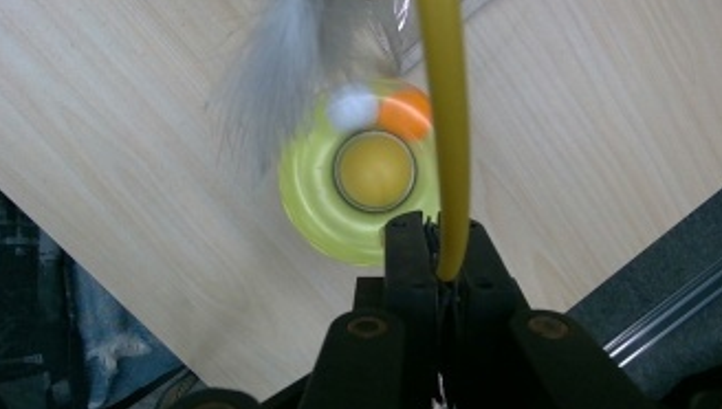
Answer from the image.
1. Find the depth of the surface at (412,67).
In this image, the depth of the surface at (412,67) is roughly 32.5 centimetres.
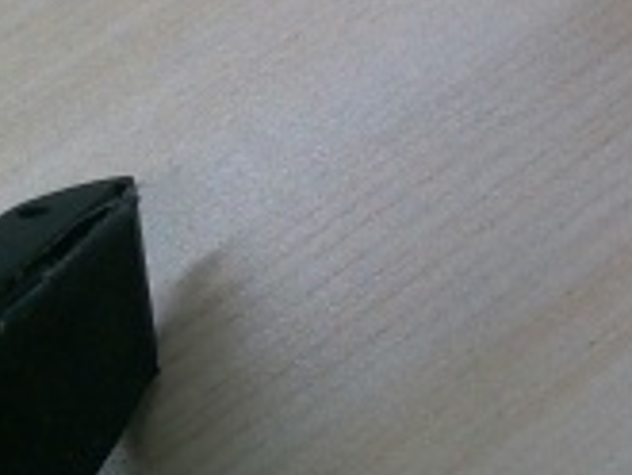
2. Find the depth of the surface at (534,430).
In this image, the depth of the surface at (534,430) is roughly 10.0 centimetres.
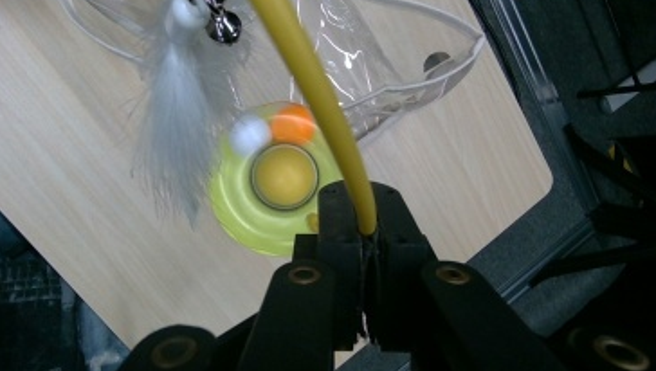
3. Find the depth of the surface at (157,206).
In this image, the depth of the surface at (157,206) is roughly 43.7 centimetres.
